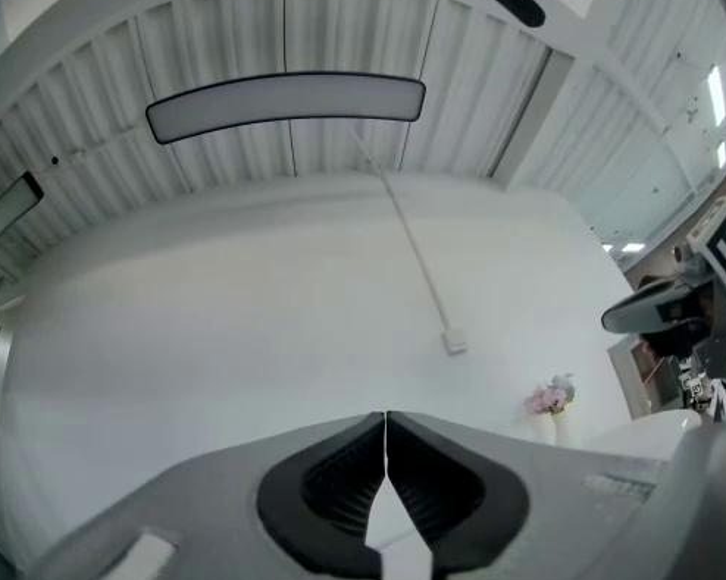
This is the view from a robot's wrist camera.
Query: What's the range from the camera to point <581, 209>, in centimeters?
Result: 211.4
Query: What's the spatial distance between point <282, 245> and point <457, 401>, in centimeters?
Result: 103.4
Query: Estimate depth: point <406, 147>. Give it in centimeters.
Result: 138.3
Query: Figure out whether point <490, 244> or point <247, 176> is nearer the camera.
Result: point <490, 244>
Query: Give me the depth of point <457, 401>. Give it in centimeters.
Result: 71.0
